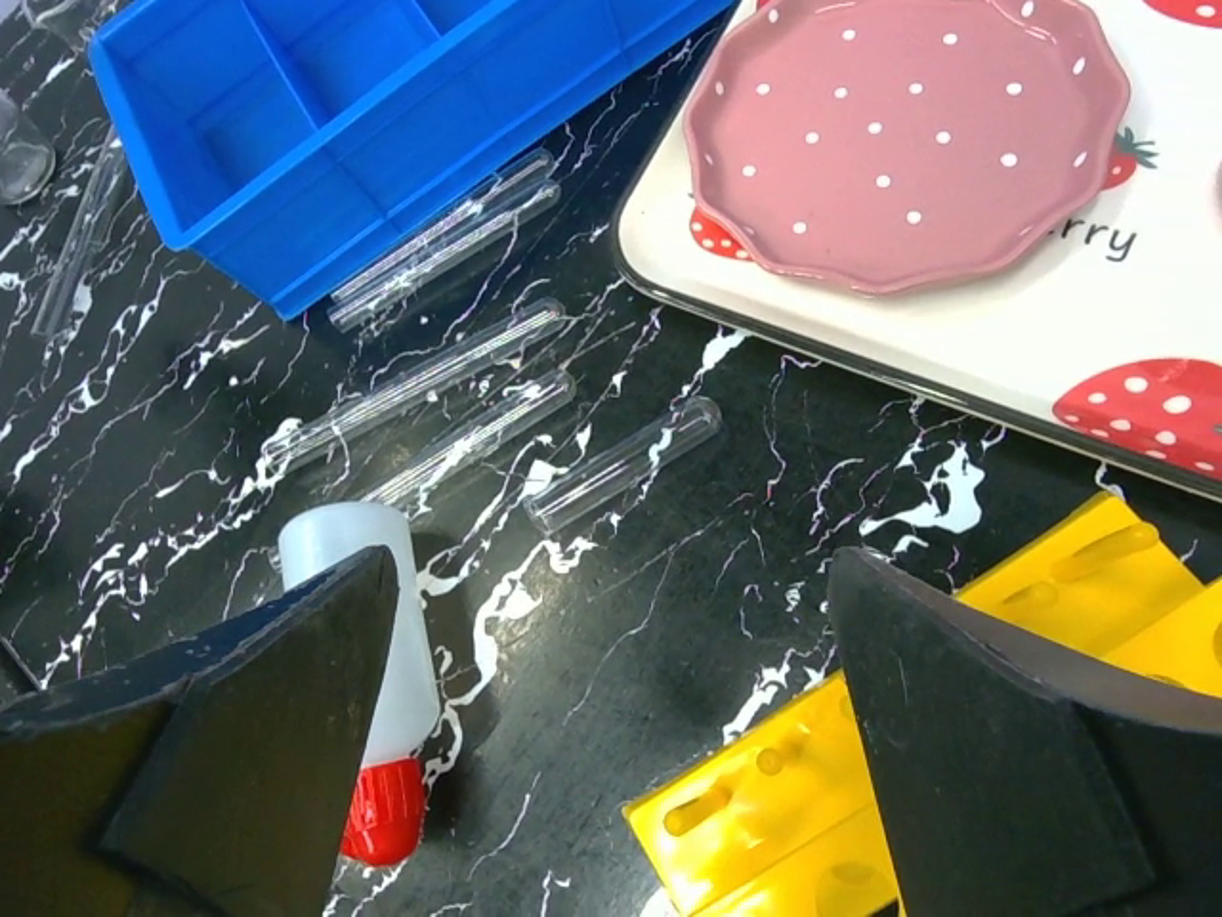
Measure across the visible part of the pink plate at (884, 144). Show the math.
Actual size ≈ 18.7 cm
Opposite edges: (688, 147), (1110, 147)
Size in pixels = 1110 − 688 = 422 px
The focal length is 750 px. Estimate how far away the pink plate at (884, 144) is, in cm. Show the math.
Distance = focal length × actual size / size in pixels = 750 × 18.7 / 422 = 33.2 cm
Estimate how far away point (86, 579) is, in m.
0.425
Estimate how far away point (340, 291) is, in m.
0.435
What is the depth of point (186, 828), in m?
0.077
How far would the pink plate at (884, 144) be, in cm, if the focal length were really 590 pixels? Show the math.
Distance = focal length × actual size / size in pixels = 590 × 18.7 / 422 = 26.1 cm
